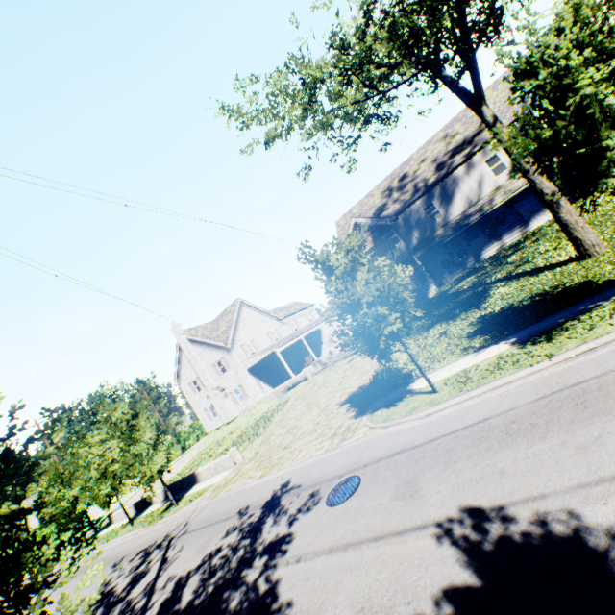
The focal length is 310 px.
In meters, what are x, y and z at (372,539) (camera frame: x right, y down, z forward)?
(1.23, 4.40, 5.83)

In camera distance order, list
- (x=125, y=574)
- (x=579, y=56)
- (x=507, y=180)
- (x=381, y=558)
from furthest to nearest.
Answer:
1. (x=507, y=180)
2. (x=125, y=574)
3. (x=579, y=56)
4. (x=381, y=558)

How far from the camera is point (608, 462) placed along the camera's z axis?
14.3 ft

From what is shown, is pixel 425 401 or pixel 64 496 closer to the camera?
pixel 425 401

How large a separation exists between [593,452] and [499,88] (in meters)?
29.1

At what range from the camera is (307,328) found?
37938 millimetres

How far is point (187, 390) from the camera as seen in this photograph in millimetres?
36469

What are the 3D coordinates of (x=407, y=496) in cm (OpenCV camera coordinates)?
(207, 390, 635)

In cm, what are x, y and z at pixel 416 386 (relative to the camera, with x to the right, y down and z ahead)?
(414, 301, 1167)

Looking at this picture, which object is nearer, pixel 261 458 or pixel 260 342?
pixel 261 458

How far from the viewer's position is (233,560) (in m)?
8.31

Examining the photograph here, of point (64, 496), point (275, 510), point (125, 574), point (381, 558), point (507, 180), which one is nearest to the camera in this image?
point (381, 558)

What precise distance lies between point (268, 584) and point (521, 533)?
5.18m

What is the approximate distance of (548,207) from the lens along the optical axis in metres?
12.3

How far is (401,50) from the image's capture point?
15.0 metres

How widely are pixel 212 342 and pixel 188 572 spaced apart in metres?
24.3

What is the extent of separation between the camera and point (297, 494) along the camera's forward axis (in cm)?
965

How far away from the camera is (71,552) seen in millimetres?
2225

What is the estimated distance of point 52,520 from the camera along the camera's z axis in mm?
2896

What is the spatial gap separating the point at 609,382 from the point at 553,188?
963 centimetres

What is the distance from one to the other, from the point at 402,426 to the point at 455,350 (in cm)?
484

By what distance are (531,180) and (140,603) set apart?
66.3ft

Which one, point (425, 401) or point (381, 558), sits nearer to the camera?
point (381, 558)
